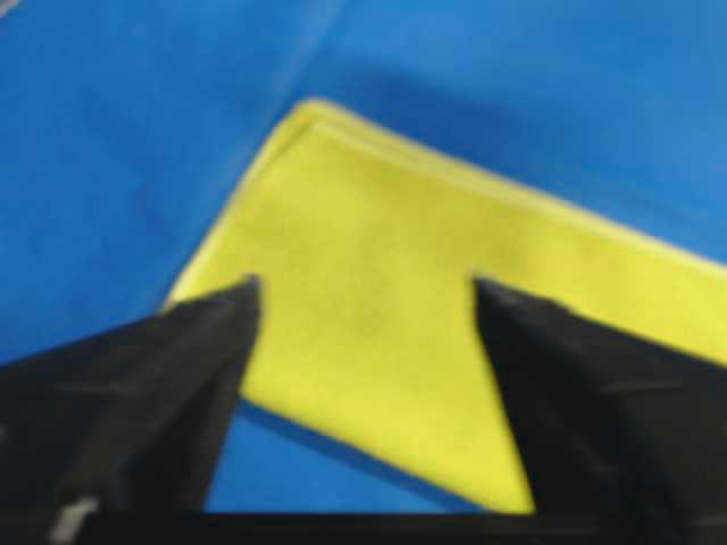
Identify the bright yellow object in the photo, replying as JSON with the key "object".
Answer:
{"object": "cloth"}
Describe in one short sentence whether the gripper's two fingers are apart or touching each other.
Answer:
The gripper's two fingers are apart.
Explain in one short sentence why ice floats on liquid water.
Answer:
Ice floats because it is less dense than liquid water.
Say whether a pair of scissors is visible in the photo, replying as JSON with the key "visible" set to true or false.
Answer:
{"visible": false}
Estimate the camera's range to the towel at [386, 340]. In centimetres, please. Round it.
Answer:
30 cm
